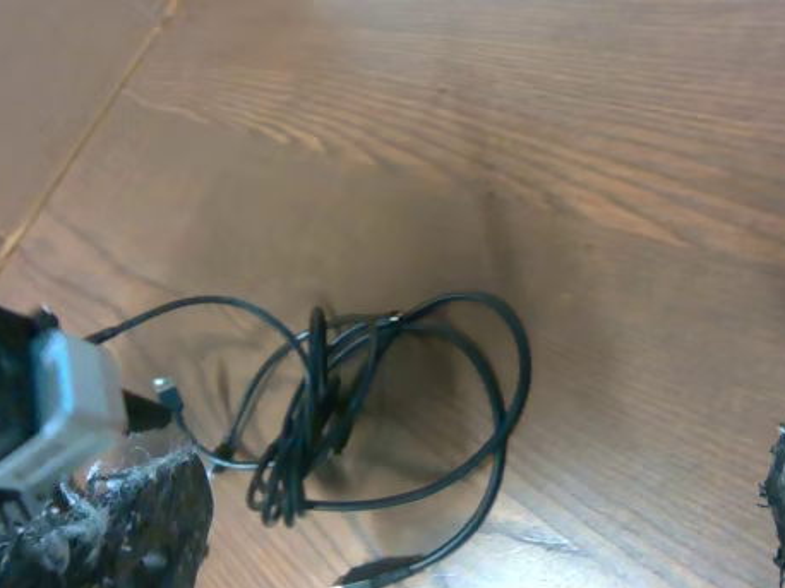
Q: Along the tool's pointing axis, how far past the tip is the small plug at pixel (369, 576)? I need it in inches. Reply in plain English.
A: The forward distance from the fingertips along the tool axis to the small plug at pixel (369, 576) is 6.7 in.
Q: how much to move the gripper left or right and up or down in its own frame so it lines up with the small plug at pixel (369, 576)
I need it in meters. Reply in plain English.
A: In the gripper's own frame, pointing the fingers straight at the small plug at pixel (369, 576) calls for a shift of 0.065 m to the left and 0.223 m down.
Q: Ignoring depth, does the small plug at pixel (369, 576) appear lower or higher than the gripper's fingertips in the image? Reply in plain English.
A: In the image, the small plug at pixel (369, 576) appears lower than the gripper's fingertips.
